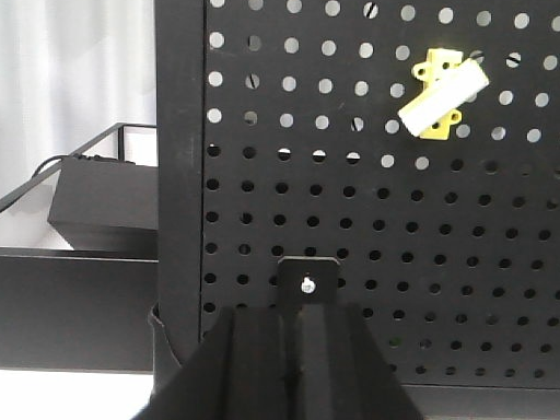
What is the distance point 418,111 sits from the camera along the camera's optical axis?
22.0 cm

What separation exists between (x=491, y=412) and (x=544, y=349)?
44 millimetres

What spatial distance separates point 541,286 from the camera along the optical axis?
0.264 meters

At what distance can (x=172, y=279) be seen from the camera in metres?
0.259

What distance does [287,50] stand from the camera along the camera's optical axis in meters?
0.227

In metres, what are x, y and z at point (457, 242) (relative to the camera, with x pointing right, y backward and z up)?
(0.085, -0.256, -0.015)

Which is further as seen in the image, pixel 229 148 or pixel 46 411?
pixel 46 411

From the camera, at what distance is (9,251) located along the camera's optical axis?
0.295 meters

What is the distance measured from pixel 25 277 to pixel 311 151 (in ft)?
0.558

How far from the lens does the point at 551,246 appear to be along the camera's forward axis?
0.257 meters

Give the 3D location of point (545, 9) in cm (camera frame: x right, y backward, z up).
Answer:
(11.0, -22.1, 8.3)

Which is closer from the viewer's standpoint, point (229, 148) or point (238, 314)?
point (238, 314)

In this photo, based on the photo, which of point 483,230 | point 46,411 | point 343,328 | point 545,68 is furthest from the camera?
point 46,411

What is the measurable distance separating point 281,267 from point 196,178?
0.059 metres

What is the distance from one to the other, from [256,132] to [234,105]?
0.015 m

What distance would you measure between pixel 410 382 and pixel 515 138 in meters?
0.135

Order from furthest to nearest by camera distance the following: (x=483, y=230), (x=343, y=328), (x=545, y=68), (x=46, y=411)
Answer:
1. (x=46, y=411)
2. (x=483, y=230)
3. (x=545, y=68)
4. (x=343, y=328)

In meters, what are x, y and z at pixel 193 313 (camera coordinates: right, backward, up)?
(-0.043, -0.266, -0.051)

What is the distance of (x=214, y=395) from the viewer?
0.258ft

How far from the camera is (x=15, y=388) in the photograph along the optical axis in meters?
0.301

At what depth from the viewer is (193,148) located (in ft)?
0.780

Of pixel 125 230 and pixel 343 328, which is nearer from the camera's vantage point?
pixel 343 328

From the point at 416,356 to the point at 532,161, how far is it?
112 mm
